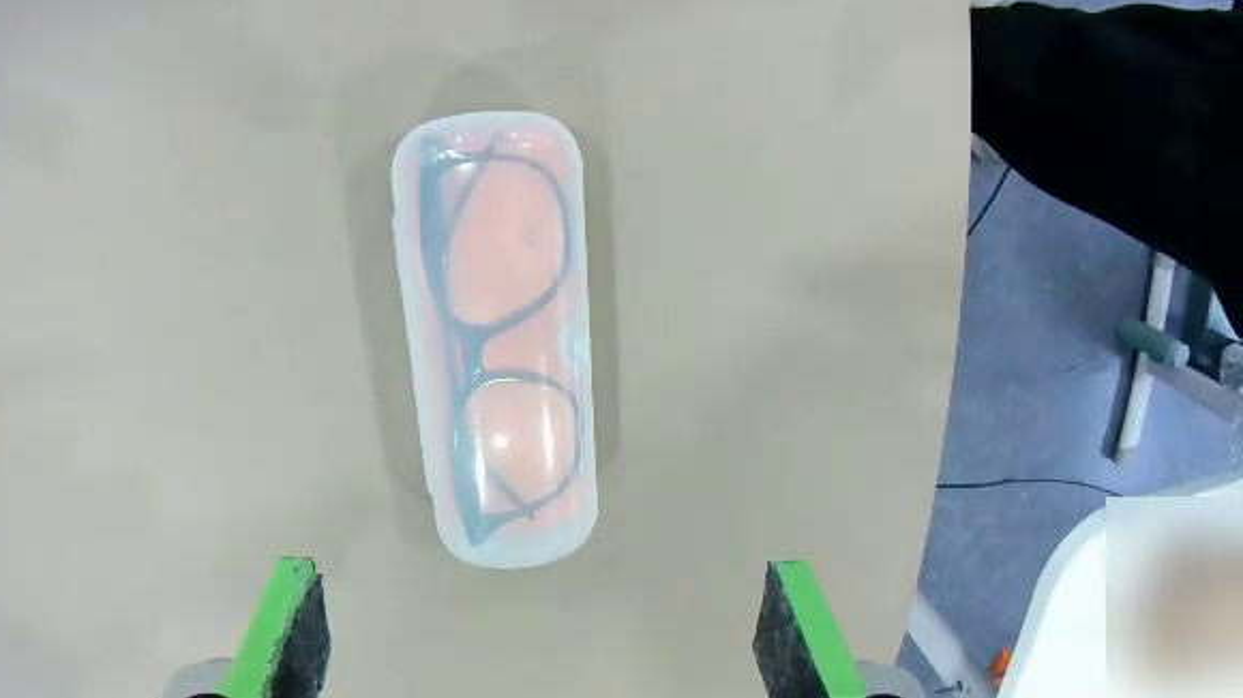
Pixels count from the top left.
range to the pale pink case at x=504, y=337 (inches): 10.8
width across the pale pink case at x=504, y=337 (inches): 2.6
